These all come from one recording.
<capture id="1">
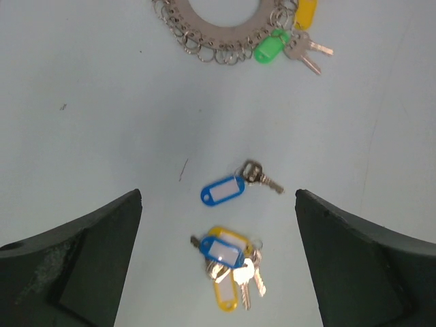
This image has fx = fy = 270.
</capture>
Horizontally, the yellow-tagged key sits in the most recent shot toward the right.
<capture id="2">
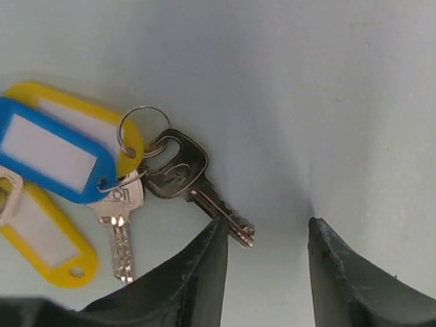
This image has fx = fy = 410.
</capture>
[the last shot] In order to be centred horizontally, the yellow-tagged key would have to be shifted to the right.
